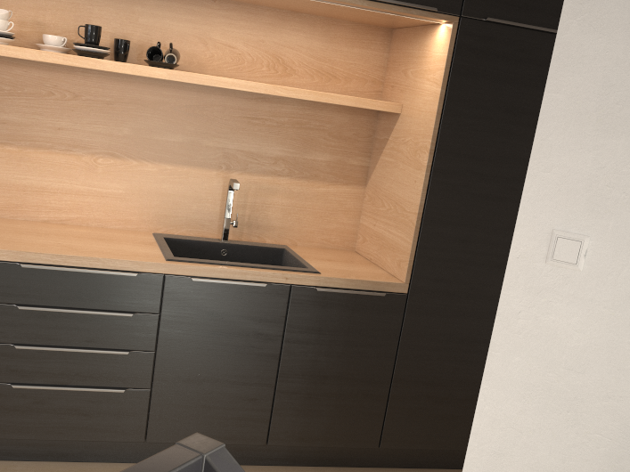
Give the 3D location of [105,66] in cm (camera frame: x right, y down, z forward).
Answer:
(-81, -66, 305)

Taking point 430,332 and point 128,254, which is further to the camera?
point 430,332

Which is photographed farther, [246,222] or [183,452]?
[246,222]

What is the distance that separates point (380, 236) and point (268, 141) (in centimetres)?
65

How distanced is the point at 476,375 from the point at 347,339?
2.05 feet

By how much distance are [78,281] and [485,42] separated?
5.87 feet

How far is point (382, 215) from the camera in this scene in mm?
3521

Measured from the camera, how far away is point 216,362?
10.1 ft

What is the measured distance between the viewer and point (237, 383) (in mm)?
3114

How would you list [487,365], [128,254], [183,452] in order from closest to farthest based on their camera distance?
[183,452] < [487,365] < [128,254]

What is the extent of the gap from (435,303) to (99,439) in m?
1.46

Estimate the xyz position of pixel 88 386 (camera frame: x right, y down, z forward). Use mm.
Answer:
(-861, 571, 2936)

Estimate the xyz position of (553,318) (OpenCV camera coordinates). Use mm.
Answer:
(542, 189, 1834)

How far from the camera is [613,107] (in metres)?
1.75

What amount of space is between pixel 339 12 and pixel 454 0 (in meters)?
0.47

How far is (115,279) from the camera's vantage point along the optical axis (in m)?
2.88

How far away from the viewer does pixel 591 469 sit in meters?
1.82

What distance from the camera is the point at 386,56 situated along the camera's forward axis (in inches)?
143

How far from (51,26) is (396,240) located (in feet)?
5.48

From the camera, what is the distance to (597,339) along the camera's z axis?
5.89 ft

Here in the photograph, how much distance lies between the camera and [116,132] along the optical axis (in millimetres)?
3354

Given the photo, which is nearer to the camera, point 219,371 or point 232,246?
point 219,371

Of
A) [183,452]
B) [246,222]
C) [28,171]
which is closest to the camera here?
[183,452]
